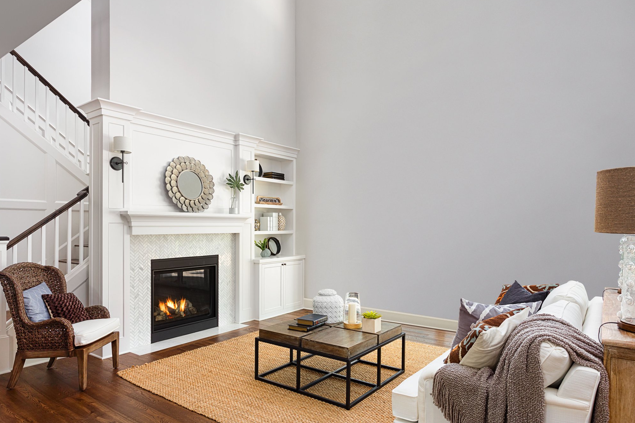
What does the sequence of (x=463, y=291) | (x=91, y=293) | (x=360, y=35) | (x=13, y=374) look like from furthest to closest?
1. (x=360, y=35)
2. (x=463, y=291)
3. (x=91, y=293)
4. (x=13, y=374)

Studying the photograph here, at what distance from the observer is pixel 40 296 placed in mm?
3171

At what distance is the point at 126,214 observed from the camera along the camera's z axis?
3.83m

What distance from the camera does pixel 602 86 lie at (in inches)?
162

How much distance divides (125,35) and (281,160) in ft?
8.54

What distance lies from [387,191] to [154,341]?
10.6 ft

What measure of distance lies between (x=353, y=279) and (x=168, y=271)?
241 centimetres

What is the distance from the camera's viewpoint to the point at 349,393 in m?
2.75

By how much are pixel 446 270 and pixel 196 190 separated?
9.85ft

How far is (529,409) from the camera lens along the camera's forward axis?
65.2 inches

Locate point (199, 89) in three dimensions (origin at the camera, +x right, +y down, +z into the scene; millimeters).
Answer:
(-1379, -1425, 4887)

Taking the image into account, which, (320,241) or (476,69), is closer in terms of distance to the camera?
(476,69)

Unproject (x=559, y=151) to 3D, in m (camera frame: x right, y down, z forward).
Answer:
(2.44, -0.60, 4.28)

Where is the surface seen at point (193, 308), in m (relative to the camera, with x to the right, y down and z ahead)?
(-1.43, 1.12, 4.70)

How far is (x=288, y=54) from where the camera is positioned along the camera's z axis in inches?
246

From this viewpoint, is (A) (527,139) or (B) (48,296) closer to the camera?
(B) (48,296)

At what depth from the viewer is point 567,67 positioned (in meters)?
4.28

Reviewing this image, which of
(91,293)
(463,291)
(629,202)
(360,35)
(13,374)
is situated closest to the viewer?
(629,202)

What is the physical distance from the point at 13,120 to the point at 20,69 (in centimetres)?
86

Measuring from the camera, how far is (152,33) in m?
4.38

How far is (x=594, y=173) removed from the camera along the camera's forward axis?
4096 millimetres

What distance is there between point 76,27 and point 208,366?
5.49 meters

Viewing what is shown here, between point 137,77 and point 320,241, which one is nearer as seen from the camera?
point 137,77
